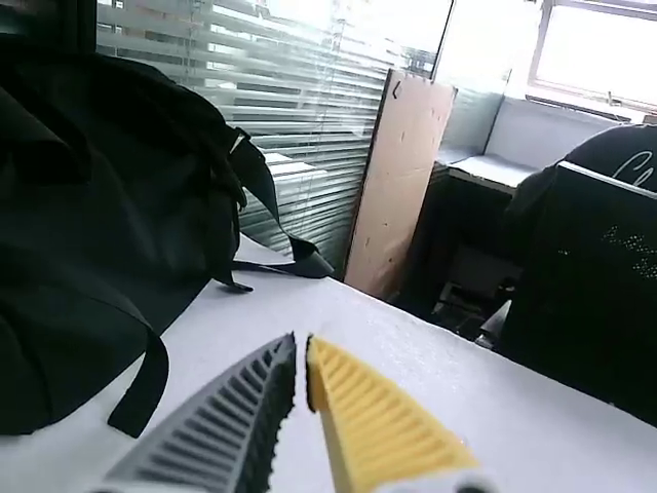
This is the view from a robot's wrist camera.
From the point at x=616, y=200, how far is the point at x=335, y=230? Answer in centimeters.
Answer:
61.8 centimeters.
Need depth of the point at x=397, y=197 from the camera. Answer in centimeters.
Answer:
122.6 centimeters.
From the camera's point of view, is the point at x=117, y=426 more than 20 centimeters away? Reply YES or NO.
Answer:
YES.
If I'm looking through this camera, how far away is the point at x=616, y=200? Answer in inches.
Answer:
19.6 inches.
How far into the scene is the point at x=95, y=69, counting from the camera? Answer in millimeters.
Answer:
397 millimeters.
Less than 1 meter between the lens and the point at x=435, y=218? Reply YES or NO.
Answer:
NO.
